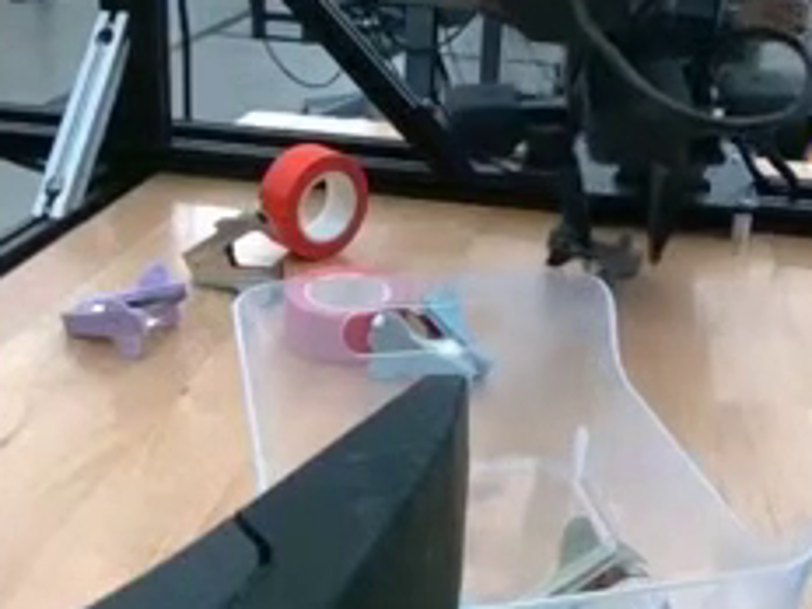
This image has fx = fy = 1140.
> How much jaw opening does the red tape roll located at (320, 183) require? [millimetres]
From the image, the width of the red tape roll located at (320, 183) is estimated at 63 millimetres.
